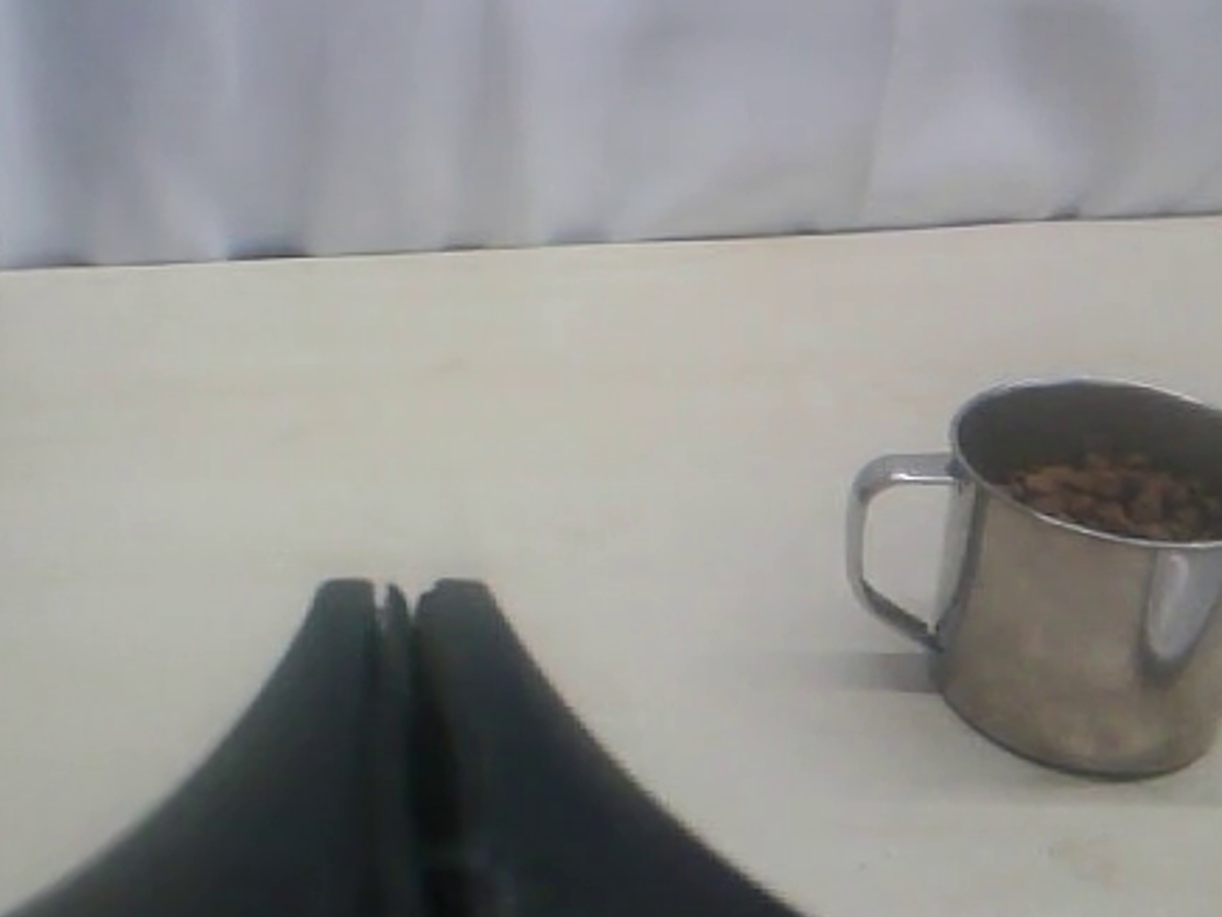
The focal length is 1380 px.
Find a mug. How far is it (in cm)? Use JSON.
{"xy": [1086, 646], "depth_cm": 35.2}
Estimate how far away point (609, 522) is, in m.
0.49
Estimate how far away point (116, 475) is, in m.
0.53
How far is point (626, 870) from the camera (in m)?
0.07
